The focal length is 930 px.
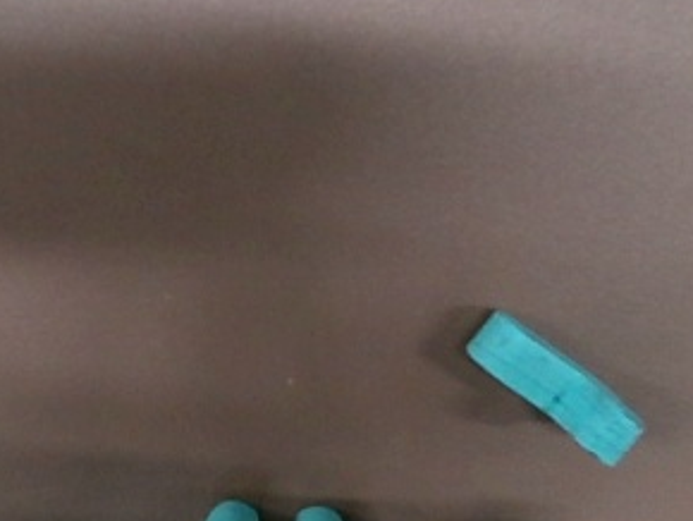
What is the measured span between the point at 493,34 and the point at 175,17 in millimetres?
45

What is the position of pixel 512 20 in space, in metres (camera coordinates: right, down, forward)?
(0.023, -0.034, 0.134)

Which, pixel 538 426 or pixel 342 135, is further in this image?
pixel 538 426

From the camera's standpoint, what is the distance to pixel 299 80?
13.1 centimetres

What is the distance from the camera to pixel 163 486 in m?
0.15

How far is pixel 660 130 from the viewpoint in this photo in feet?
0.47

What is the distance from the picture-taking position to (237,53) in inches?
5.06

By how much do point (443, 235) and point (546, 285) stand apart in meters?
0.02

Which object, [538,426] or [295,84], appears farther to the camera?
[538,426]

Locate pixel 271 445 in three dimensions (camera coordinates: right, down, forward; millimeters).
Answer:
(-12, 29, 149)

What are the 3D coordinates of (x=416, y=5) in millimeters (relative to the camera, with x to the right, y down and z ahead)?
(10, -36, 131)

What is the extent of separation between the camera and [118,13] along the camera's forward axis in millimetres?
124

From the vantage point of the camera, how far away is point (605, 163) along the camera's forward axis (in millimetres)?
144

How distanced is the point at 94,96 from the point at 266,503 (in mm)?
71

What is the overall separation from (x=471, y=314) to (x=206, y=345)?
4.1 cm

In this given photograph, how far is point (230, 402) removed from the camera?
0.15 m

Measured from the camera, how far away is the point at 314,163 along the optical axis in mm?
136

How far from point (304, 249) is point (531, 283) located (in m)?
0.04

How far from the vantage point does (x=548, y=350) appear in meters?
0.15

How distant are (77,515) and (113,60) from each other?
73mm
